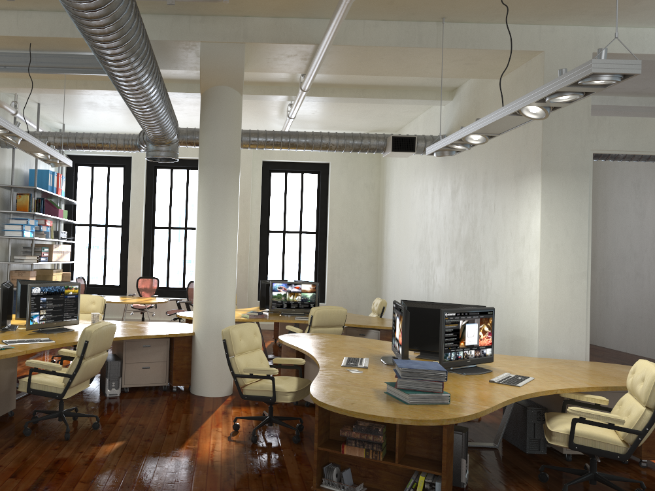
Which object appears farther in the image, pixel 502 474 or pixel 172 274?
pixel 172 274

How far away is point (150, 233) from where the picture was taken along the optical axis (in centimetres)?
1322

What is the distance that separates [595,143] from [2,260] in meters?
9.21

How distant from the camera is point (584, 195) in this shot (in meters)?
7.25

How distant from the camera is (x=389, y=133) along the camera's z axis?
1293cm

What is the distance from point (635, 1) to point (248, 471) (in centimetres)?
606

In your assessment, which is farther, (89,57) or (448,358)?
(89,57)

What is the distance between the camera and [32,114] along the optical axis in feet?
35.9

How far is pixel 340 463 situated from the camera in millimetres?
4268

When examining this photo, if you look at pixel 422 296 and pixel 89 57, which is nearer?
pixel 89 57

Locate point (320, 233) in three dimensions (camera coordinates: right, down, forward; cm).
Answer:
(-18, -28, 1393)

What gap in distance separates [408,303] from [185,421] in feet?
8.35

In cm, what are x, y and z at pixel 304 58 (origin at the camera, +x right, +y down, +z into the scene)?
(-28, -230, 721)

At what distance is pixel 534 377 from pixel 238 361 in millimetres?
2528

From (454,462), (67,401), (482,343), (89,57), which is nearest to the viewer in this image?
(454,462)

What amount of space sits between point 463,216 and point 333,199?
4.97 meters

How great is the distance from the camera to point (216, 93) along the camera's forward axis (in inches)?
269

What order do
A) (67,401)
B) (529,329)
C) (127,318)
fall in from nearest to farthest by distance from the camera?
(67,401) < (529,329) < (127,318)

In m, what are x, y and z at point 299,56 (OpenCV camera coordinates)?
(-0.35, -2.30, 7.13)

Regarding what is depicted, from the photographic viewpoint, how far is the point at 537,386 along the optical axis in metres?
4.97

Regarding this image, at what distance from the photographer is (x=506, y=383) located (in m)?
4.94

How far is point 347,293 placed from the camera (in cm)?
1381

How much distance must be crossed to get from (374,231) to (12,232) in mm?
8002
